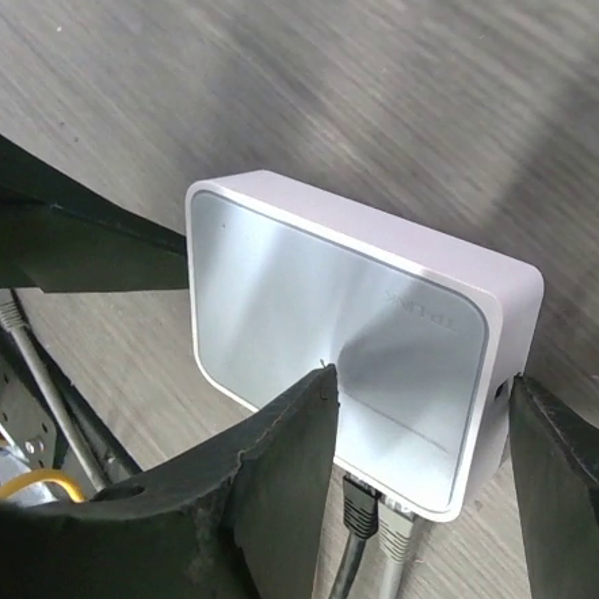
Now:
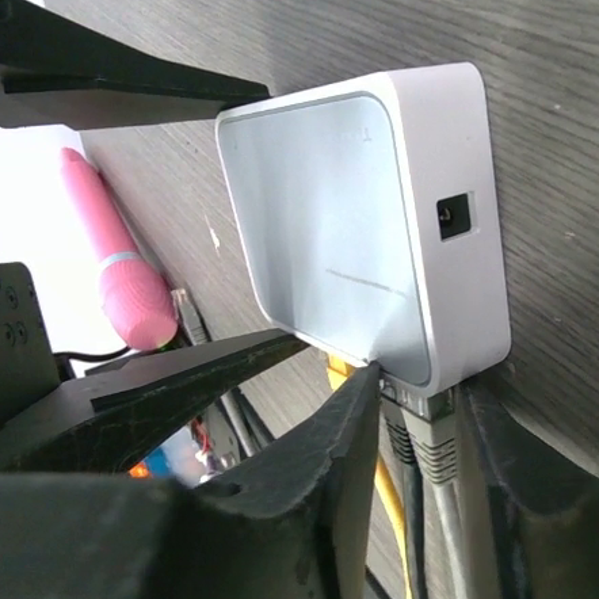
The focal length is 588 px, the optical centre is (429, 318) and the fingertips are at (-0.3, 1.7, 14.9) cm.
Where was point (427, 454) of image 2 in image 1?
[398, 540]
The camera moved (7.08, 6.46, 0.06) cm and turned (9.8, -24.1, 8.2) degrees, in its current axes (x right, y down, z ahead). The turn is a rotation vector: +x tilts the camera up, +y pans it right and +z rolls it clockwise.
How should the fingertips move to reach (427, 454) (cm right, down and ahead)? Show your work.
Same point in image 1: (398, 540)
Lens distortion: small
With the camera's turn undone = (398, 540) rotated by (-9.8, 24.1, -8.2) degrees = (712, 674)
Parallax in x = 712 - 427 = 285 px
Pixels from centre = 712 - 429 = 283 px
Depth = (focal length * move right - pixels from centre * move ahead) / parallax = (588 * 7.08 - 283 * 0.06) / 285 = (4163.04 - 16.98) / 285 = 4146.06 / 285 = 14.5 cm
Right of the camera = (x - centre x) * depth / focal length = (427 - 429) * 14.5 / 588 = 0.0 cm
Down from the camera = (y - centre y) * depth / focal length = (454 - 318) * 14.5 / 588 = 3.4 cm
From the fingertips = (right, down, depth) - fingertips = (0.0, 3.4, 14.5) - (-0.3, 1.7, 14.9) = (0.3, 1.7, -0.4) cm
Is that point where the fingertips would close? yes
